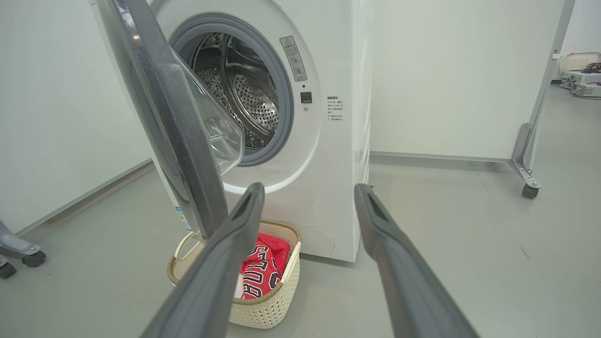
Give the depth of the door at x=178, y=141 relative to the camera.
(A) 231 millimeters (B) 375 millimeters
A
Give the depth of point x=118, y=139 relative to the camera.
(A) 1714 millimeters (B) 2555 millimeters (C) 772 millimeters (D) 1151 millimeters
D
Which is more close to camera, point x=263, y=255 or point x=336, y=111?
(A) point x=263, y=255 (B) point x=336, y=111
B
